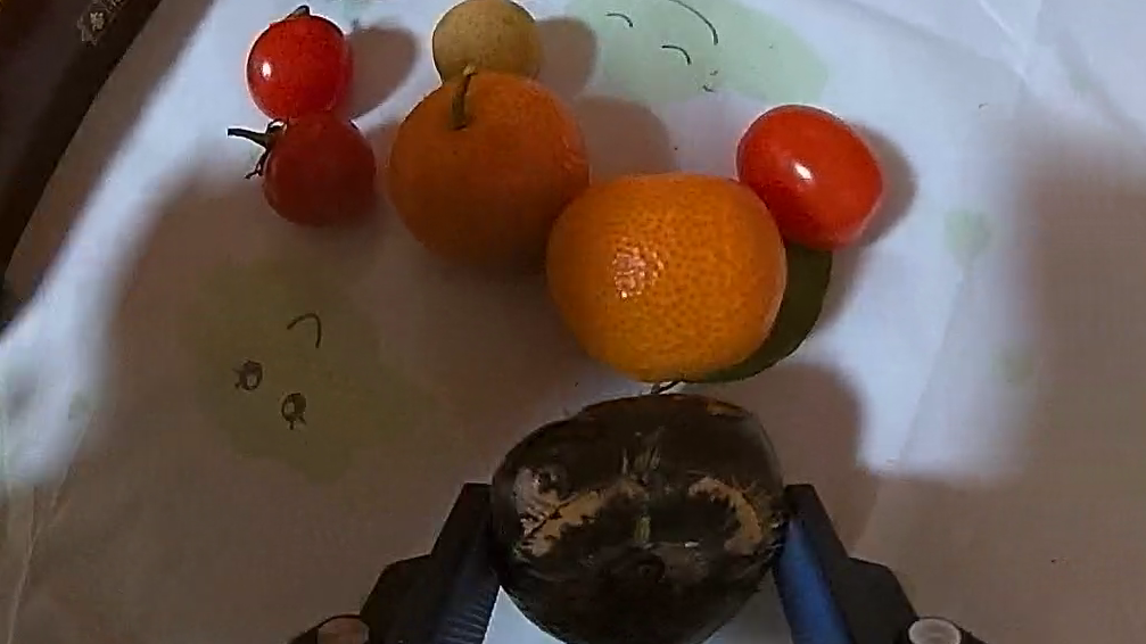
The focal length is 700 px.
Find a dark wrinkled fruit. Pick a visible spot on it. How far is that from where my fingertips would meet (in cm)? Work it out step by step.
Where the fingertips would meet: pixel (642, 506), depth ≈ 12.9 cm
Dark wrinkled fruit: pixel (641, 513), depth ≈ 9.6 cm
Forward = object depth - fingertip depth = 9.6 - 12.9 = -3.3 cm
Right of the fingertips ≈ 0.0 cm
Down from the fingertips ≈ -0.8 cm
Straight-line distance = √(forward² + right² + down²) = √((-3.3)² + 0.0² + (-0.8)²) = 3.4 cm
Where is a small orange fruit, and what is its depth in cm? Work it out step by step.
Location: (666, 272)
Edge pixels: (549, 284), (785, 270)
Span in pixels = √((785 - 549)² + (284 - 270)²) = 236 px
Real span ≈ 4.1 cm
Depth = focal length · real span / span in pixels = 700 · 4.1 / 236 = 12.2 cm
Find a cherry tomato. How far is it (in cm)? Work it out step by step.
Location: (811, 170)
Edge pixels: (766, 111), (859, 236)
Span in pixels = √((859 - 766)² + (236 - 111)²) = 156 px
Real span ≈ 3.1 cm
Depth = focal length · real span / span in pixels = 700 · 3.1 / 156 = 13.9 cm
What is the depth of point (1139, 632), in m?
0.113
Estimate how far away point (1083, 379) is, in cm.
13.2
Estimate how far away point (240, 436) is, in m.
0.139
